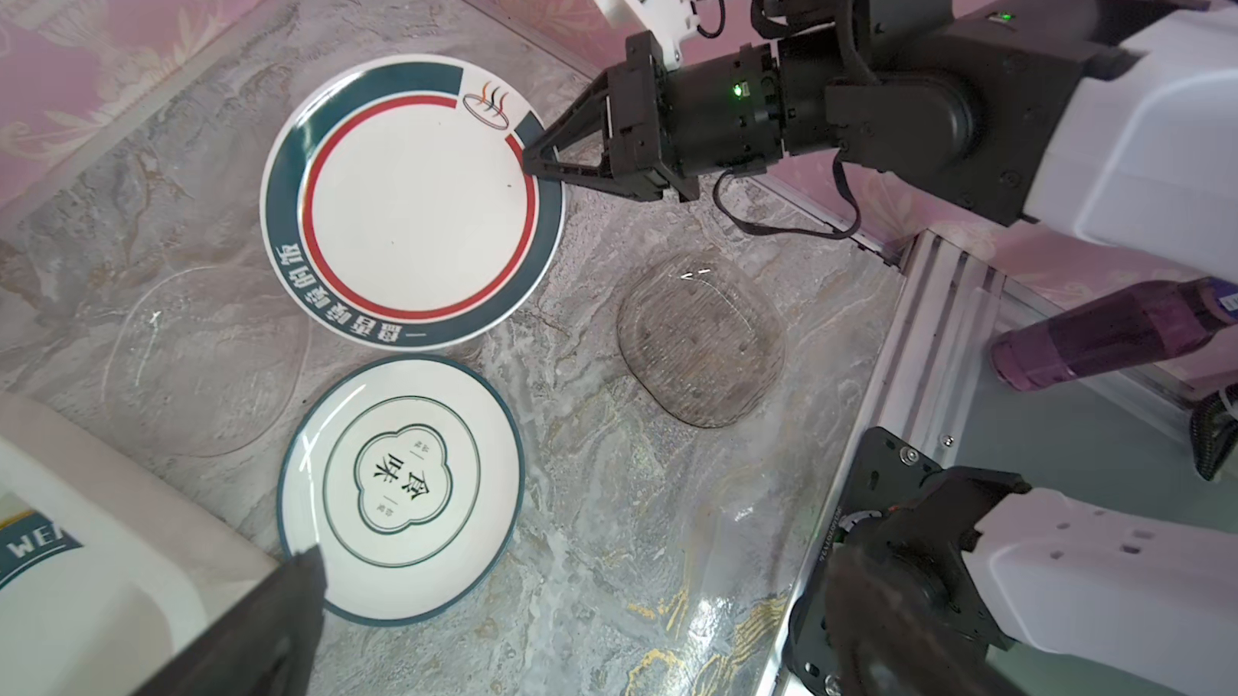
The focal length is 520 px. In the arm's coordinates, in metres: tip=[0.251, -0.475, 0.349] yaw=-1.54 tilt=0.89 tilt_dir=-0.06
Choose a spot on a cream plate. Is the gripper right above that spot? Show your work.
Cream plate: at (404, 465)
Going straight down, the gripper lands at: (521, 539)
Error right in the picture: about -0.093 m
Error up in the picture: about 0.051 m
Picture right, in the arm's axes = (cos(yaw), sin(yaw)) = (cos(-1.54), sin(-1.54)) = (0.031, -1.000)
Picture up, in the arm's axes = (-sin(yaw), cos(yaw)) = (1.000, 0.031)
Move = error right * picture right + error up * picture up = -0.093 * (0.031, -1.000) + 0.051 * (1.000, 0.031) = (0.048, 0.095) m
New position = tip + move = (0.251, -0.475) + (0.048, 0.095) = (0.299, -0.380) m
Distance to move = sqrt(0.048^2 + 0.095^2) = 0.106 m
Lined up (within 0.02 m)? 0.106 >= 0.02, so no
